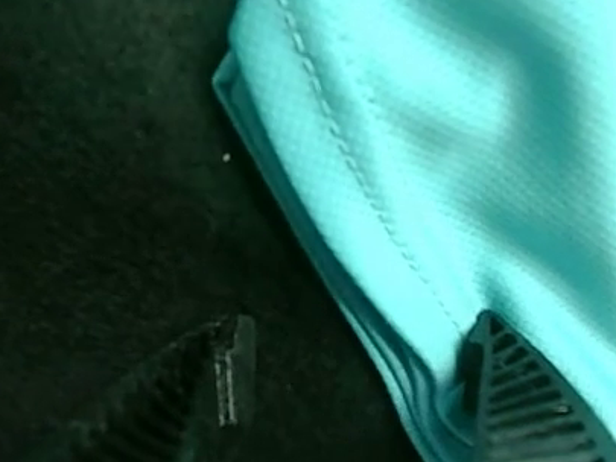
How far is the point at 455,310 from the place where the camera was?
0.129 metres

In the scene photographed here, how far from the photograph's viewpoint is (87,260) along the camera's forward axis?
0.129 m

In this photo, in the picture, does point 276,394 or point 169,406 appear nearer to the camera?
point 169,406

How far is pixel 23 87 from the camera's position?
11.8 cm

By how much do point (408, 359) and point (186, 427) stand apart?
4.6 cm

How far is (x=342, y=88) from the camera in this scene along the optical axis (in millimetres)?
120

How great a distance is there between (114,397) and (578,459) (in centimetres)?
6.3

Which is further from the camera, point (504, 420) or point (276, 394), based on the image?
point (276, 394)

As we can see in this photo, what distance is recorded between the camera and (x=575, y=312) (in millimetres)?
133

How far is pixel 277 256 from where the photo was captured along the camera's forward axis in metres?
0.135

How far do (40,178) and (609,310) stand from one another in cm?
10.8

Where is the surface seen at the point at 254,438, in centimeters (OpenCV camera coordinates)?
(-1.1, 4.3, 14.4)

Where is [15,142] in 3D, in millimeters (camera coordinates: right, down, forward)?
(-52, -16, 120)

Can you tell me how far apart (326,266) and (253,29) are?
46mm

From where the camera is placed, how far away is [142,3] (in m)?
0.118

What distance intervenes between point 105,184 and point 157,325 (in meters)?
0.030

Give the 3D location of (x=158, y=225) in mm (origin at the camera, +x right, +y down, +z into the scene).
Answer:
(-28, -1, 129)

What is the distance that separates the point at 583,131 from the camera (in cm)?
12.4

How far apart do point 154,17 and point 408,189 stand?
5.4cm

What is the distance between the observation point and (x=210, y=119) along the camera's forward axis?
125 millimetres
